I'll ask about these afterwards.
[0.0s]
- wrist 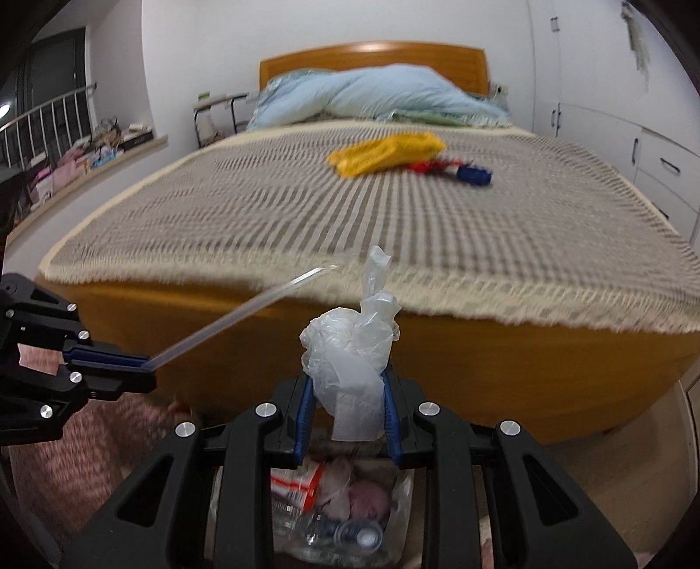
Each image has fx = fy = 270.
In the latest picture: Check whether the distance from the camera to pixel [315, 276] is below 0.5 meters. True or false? True
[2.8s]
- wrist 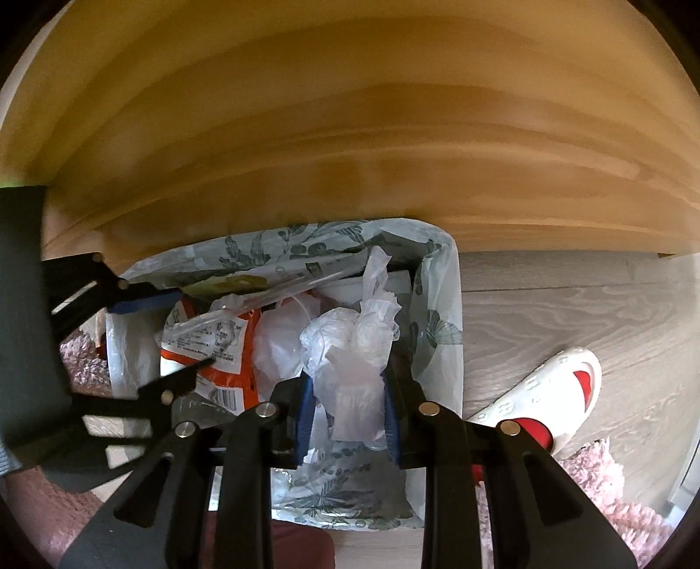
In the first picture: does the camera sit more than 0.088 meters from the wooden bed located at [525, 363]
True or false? True
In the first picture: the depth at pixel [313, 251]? About 0.211 meters
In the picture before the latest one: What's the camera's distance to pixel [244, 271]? About 0.210 meters
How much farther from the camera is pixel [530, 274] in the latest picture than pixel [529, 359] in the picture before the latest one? 0.112 meters
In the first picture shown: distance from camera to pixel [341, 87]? About 1.171 meters
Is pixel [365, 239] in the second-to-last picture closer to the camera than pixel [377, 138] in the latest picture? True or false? False
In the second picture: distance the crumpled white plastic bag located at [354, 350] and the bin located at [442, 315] About 0.053 meters
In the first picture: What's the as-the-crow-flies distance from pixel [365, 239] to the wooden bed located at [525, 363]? About 0.176 meters
